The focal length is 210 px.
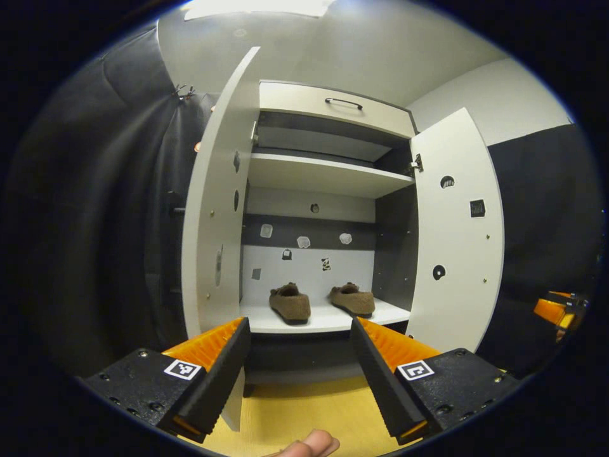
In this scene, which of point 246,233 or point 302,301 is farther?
point 246,233

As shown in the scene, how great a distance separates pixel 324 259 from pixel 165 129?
0.919 meters

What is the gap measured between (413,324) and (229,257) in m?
0.490

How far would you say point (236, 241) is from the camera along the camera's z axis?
0.337 meters

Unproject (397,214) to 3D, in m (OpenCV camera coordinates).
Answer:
(0.295, -0.052, 0.596)

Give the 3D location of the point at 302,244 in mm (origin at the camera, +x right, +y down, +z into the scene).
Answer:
(-7, 60, 684)

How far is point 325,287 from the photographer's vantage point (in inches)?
27.29

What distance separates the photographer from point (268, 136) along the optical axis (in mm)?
586

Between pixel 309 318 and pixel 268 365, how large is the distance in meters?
0.208

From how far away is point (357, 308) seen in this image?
0.469 m

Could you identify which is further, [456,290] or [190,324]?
[456,290]

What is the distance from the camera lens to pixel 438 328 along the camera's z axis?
13.34 inches

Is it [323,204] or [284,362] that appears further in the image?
[323,204]

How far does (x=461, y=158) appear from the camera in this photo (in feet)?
1.068

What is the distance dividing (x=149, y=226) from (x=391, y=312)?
883 mm

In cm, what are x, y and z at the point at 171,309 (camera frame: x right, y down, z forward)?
(-52.7, 36.2, 61.8)

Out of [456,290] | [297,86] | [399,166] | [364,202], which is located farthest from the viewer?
[364,202]

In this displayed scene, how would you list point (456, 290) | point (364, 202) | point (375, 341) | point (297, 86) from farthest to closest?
point (364, 202) > point (297, 86) > point (456, 290) > point (375, 341)

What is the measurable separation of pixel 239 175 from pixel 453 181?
0.449 metres

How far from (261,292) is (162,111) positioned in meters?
0.932

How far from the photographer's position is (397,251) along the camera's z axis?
0.580 m

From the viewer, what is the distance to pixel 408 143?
52.5cm

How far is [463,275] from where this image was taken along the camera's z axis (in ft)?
1.025
